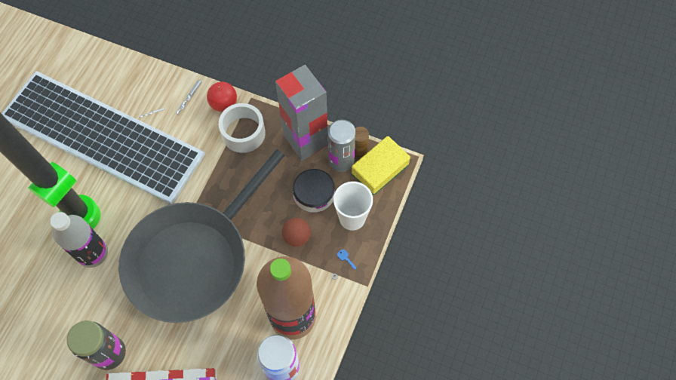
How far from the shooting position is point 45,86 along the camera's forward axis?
1.526 metres

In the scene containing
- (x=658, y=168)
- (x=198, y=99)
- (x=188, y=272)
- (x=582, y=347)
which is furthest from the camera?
(x=658, y=168)

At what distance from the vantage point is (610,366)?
2.125 metres

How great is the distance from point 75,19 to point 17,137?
1.681m

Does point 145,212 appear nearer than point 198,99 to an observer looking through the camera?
Yes

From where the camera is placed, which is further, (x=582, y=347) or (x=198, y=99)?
(x=582, y=347)

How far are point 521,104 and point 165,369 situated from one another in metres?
1.662

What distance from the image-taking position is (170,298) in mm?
1348

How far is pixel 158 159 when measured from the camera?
1452mm

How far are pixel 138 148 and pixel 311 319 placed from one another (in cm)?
52.4

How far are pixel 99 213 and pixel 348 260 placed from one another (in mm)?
508

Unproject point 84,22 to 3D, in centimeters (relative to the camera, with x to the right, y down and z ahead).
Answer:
(-95.2, -62.9, 263.5)

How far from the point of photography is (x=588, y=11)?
265.0cm

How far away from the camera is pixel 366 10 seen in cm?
265.5

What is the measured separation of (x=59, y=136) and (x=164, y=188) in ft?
0.859

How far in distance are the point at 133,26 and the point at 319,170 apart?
151.7cm

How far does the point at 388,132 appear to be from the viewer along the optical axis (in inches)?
96.32

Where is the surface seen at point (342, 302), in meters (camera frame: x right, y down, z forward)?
(0.008, 0.216, 1.349)

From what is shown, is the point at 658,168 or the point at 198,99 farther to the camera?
the point at 658,168

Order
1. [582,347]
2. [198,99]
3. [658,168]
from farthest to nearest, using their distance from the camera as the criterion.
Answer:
1. [658,168]
2. [582,347]
3. [198,99]

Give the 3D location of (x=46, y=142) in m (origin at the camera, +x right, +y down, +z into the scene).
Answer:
(-0.617, -0.100, 1.488)

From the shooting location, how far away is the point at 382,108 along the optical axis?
2484 mm

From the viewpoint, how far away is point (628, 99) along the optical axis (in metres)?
2.498
